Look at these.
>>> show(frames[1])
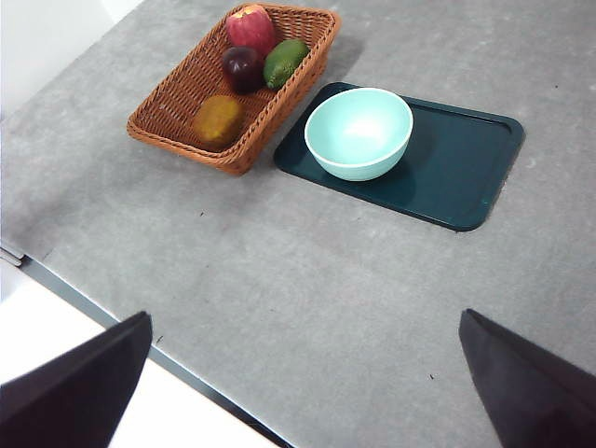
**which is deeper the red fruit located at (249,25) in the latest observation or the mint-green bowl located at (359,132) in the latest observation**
red fruit

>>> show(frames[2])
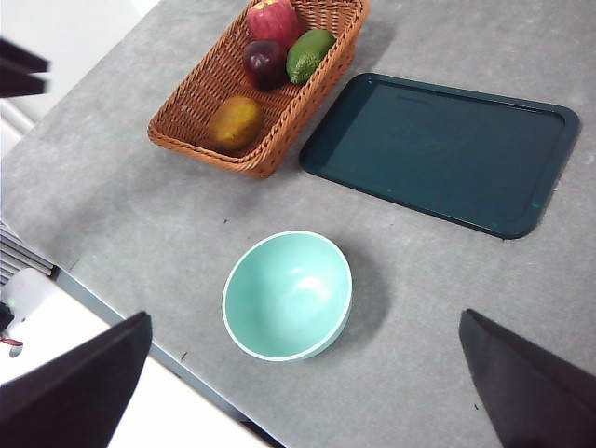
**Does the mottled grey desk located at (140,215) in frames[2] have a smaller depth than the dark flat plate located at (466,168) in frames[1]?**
no

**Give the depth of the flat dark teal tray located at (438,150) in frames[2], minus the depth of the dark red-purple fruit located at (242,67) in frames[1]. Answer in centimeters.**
-12.1

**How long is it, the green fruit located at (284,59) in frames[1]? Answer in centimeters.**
7.5

